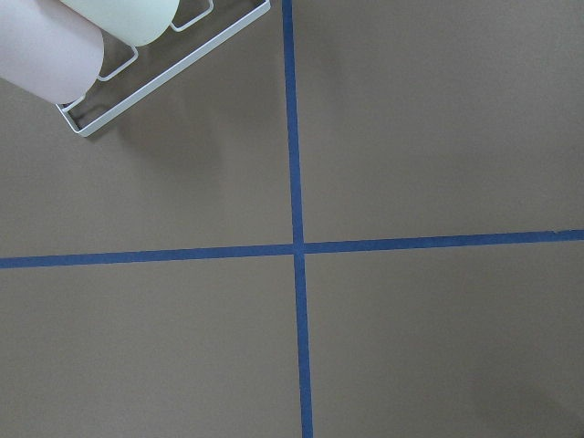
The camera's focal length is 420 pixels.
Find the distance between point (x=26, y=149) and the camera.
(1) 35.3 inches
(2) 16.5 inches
(2) 16.5 inches
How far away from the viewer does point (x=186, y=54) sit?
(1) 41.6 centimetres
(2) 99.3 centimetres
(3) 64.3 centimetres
(1) 41.6 centimetres
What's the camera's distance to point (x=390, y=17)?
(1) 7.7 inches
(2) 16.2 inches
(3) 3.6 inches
(2) 16.2 inches
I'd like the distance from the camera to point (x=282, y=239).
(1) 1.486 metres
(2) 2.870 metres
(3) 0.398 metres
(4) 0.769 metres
(3) 0.398 metres
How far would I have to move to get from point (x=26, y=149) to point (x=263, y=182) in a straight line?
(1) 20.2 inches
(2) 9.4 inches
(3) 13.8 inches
(2) 9.4 inches
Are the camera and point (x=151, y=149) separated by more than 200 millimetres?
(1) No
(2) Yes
(2) Yes
